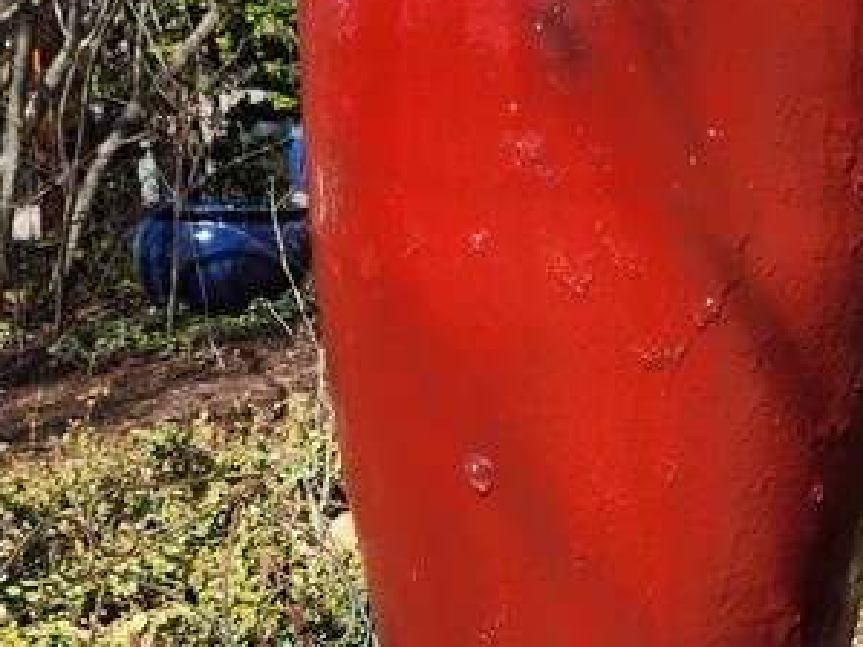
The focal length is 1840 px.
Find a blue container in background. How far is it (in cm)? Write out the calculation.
Pixel: (220, 255)
Opposite edges: (134, 258), (310, 249)
Size in pixels = sqrt((310 - 134)**2 + (258 - 249)**2) = 176 px
True size ~ 47.2 cm
Distance from the camera = focal length * true size / size in pixels = 1840 * 47.2 / 176 = 493.5 cm
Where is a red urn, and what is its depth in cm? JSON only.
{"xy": [624, 255], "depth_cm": 129.7}
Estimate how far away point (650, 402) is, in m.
1.33
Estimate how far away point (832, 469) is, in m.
1.42
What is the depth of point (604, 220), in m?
1.29
